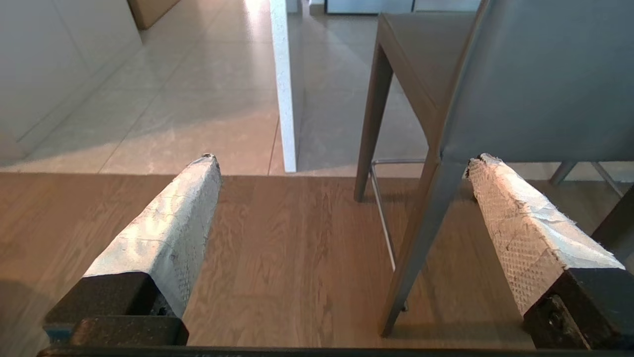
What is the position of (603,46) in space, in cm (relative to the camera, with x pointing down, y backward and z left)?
(-12.0, -28.2, -25.3)

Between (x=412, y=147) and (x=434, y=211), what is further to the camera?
(x=412, y=147)

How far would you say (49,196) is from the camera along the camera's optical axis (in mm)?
1039

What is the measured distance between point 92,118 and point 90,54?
0.359 m

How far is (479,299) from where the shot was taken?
31.71 inches

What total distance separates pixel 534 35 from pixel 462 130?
4.14 inches

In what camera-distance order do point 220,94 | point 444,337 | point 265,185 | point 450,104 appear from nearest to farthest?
point 450,104, point 444,337, point 265,185, point 220,94

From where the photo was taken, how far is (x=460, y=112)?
1.090ft

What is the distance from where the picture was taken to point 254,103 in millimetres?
1447

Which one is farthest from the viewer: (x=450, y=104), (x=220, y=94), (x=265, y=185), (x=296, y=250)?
(x=220, y=94)

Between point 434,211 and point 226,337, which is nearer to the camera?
point 434,211

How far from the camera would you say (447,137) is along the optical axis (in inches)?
14.09

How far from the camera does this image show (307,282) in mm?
837

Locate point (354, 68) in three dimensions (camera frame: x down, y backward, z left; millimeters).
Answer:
(-599, -1693, -195)

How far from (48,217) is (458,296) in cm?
120.5

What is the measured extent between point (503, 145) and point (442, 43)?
247 mm

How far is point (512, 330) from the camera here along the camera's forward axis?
29.58 inches

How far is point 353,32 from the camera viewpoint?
2048 mm

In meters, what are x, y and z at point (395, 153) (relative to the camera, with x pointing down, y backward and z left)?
(-0.109, -1.208, -0.292)

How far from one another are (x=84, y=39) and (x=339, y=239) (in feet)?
4.784

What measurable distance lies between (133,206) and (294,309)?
616mm

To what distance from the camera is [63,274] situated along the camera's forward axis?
85.0 centimetres

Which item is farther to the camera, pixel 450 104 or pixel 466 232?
pixel 466 232
